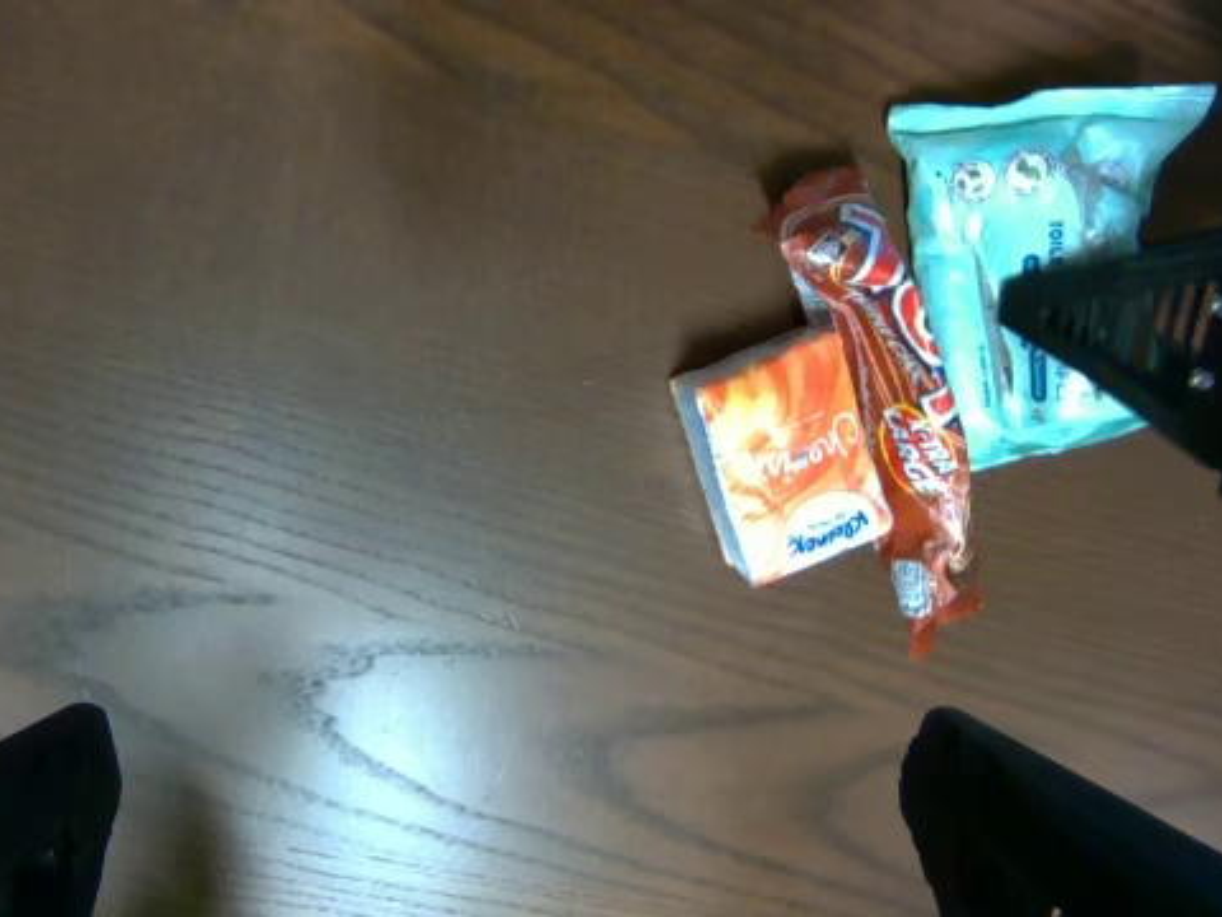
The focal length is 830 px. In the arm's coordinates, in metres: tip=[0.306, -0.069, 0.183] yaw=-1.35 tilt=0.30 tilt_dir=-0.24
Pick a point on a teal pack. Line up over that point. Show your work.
Teal pack: pixel (1037, 166)
Going straight down, the gripper lands at: (430, 452)
Offset right in the image: about 0.189 m
Offset up in the image: about 0.094 m
Image right, in the arm's axes = (cos(yaw), sin(yaw)) = (cos(-1.35), sin(-1.35)) = (0.219, -0.976)
Image up, in the arm's axes = (-sin(yaw), cos(yaw)) = (0.976, 0.219)
Move = offset right * image right + offset up * image up = 0.189 * (0.219, -0.976) + 0.094 * (0.976, 0.219) = (0.133, -0.164) m
New position = tip + move = (0.306, -0.069) + (0.133, -0.164) = (0.439, -0.233) m
Length of the move = sqrt(0.133^2 + (-0.164)^2) = 0.211 m
Lined up to begin with (within 0.02 m)? 0.211 >= 0.02, so no
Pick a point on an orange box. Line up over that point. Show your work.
Orange box: pixel (770, 403)
Going straight down, the gripper lands at: (430, 452)
Offset right in the image: about 0.105 m
Offset up in the image: about 0.020 m
Image right, in the arm's axes = (cos(yaw), sin(yaw)) = (cos(-1.35), sin(-1.35)) = (0.219, -0.976)
Image up, in the arm's axes = (-sin(yaw), cos(yaw)) = (0.976, 0.219)
Move = offset right * image right + offset up * image up = 0.105 * (0.219, -0.976) + 0.020 * (0.976, 0.219) = (0.043, -0.098) m
New position = tip + move = (0.306, -0.069) + (0.043, -0.098) = (0.349, -0.167) m
Length of the move = sqrt(0.043^2 + (-0.098)^2) = 0.107 m
Lined up to begin with (within 0.02 m)? 0.107 >= 0.02, so no
